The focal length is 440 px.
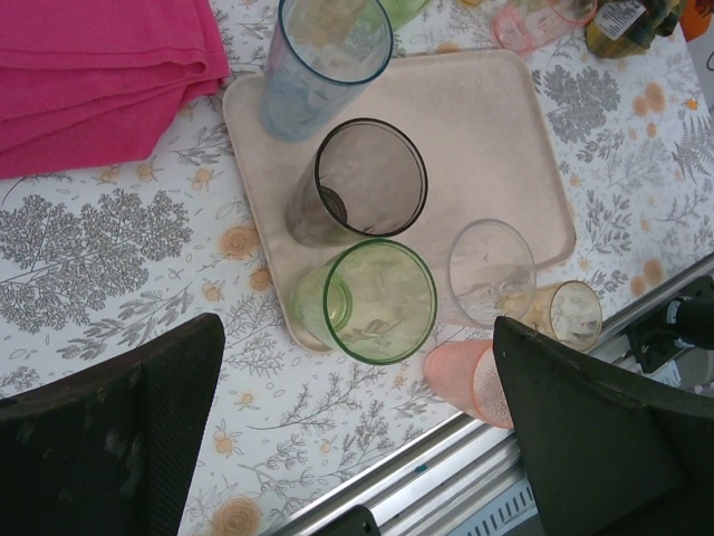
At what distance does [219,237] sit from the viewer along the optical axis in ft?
1.284

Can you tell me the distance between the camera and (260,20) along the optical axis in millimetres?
425

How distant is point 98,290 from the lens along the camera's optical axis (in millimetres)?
352

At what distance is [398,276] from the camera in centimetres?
32.8

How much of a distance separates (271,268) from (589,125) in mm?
480

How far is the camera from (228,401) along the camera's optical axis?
1.252 feet

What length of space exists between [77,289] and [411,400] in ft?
1.052

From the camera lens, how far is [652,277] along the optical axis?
1.992 feet

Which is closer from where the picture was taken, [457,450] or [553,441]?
[553,441]

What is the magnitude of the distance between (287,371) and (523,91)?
1.450 ft

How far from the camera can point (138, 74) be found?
34.7 centimetres

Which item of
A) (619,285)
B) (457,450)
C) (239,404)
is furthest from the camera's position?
(619,285)

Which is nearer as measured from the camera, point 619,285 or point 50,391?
point 50,391

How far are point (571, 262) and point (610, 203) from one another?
11.6 centimetres

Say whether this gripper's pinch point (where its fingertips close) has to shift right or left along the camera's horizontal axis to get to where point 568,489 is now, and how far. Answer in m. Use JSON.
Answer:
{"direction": "right", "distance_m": 0.046}

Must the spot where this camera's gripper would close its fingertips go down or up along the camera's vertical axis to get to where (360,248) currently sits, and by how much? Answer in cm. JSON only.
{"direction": "up", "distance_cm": 3.2}

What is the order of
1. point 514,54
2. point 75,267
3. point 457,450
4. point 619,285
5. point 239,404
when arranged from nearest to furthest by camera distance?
point 75,267 → point 239,404 → point 457,450 → point 514,54 → point 619,285

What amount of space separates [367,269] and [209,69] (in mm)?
217

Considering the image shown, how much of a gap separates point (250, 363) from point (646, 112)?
660 millimetres

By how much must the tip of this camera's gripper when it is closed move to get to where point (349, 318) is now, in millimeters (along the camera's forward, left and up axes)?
(269, 4, -29)

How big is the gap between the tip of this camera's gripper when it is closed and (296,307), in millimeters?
232

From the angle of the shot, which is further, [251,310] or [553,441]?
[251,310]

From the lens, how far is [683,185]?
654 millimetres

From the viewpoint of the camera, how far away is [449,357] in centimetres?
41.6

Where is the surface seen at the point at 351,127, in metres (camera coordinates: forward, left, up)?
(0.295, 0.001, 0.095)

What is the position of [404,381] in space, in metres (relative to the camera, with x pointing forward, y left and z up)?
(0.447, -0.053, -0.115)

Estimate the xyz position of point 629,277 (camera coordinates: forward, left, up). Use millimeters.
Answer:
(590, -377, -12)
